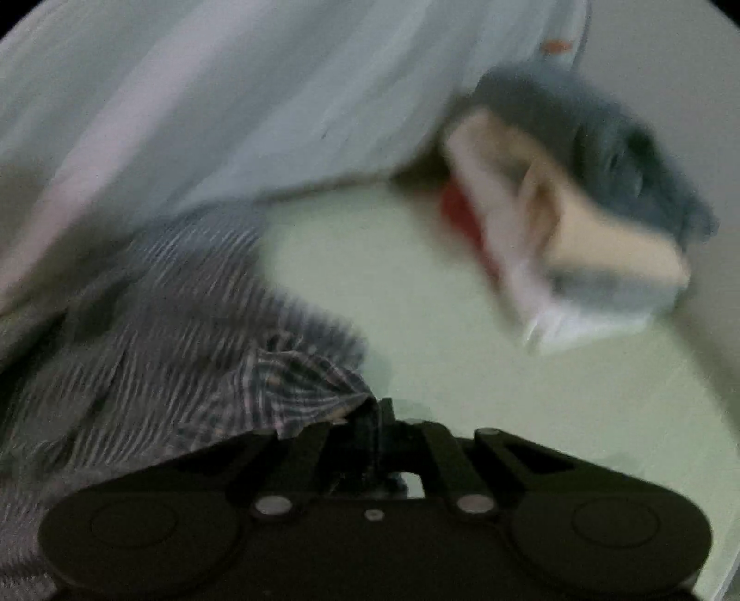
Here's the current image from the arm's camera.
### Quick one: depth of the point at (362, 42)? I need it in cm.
Roughly 27.3 centimetres from the viewpoint.

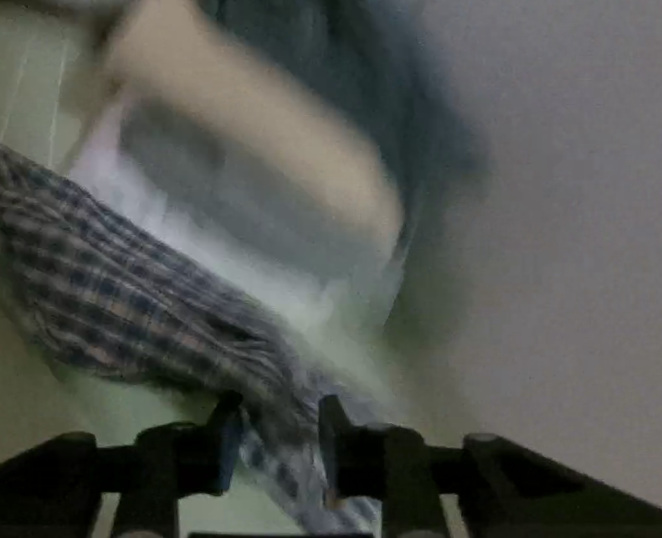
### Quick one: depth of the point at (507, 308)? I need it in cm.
Roughly 37.8 centimetres from the viewpoint.

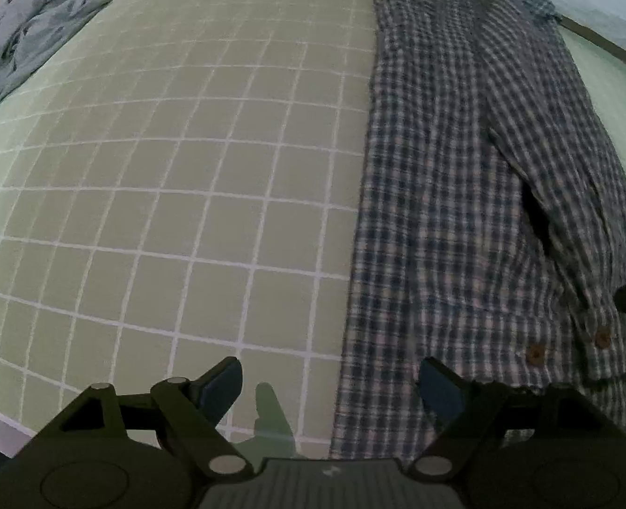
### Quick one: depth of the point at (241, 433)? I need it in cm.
Roughly 16.9 centimetres from the viewpoint.

